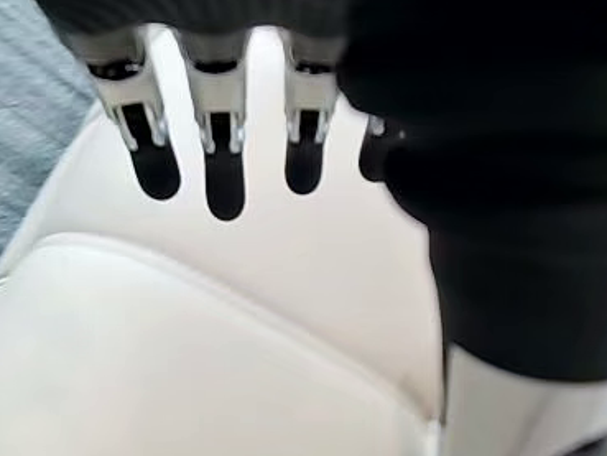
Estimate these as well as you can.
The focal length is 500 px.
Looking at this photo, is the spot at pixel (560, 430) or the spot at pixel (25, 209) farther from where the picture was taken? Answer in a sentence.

The farther one is the spot at pixel (25, 209).

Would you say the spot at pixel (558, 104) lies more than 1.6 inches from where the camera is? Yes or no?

yes

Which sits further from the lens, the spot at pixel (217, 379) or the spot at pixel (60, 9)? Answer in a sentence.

The farther one is the spot at pixel (217, 379).

